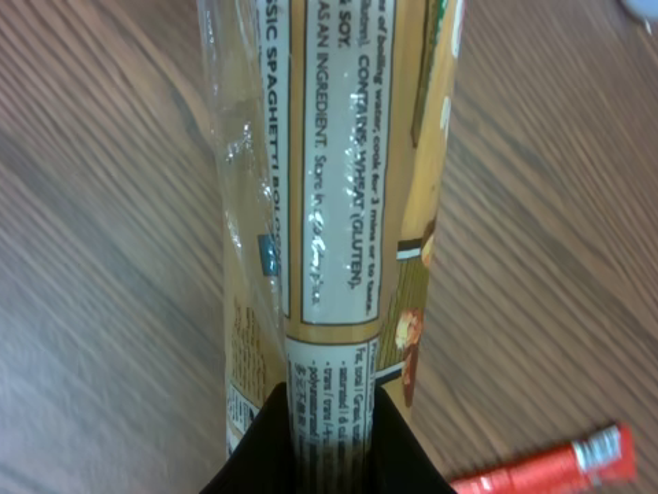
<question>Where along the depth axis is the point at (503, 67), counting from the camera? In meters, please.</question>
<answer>That's 0.232 m.</answer>
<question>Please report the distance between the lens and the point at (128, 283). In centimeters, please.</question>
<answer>Maybe 20.5 cm.</answer>
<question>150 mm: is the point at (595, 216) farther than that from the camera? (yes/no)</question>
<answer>yes</answer>
